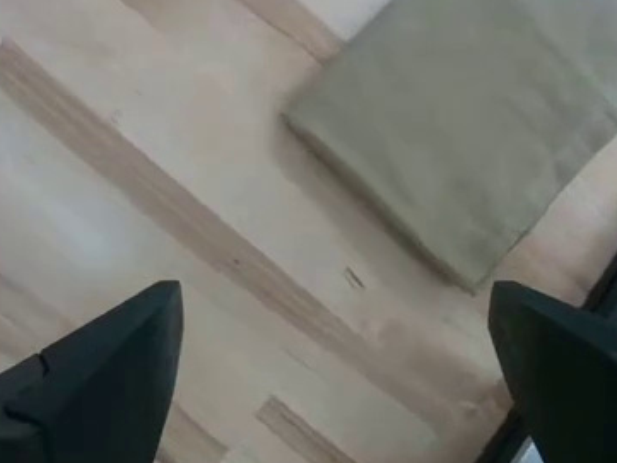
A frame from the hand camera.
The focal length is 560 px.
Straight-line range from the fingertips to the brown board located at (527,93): 20.3 centimetres.
